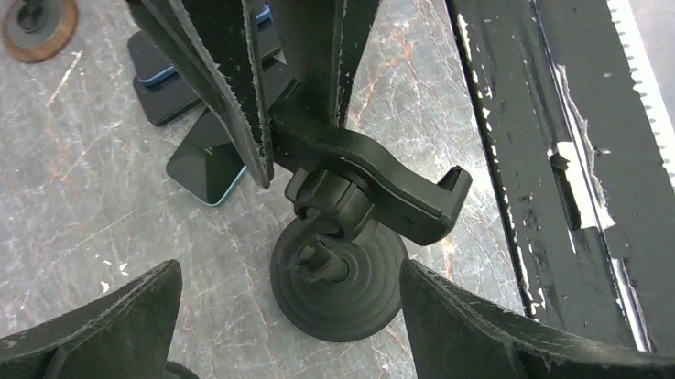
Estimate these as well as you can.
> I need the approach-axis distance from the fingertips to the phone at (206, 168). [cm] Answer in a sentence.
Measured along the approach axis, the fingertips are short of the phone at (206, 168) by 18.4 cm.
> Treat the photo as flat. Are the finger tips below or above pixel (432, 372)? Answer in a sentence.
The finger tips appear above pixel (432, 372) in the photo.
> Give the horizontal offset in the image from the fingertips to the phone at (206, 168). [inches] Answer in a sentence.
Seen from the wrist camera, the phone at (206, 168) is offset from the fingertips by 3.1 in to the left.
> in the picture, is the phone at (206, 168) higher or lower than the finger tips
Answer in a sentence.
The phone at (206, 168) is higher in the picture.
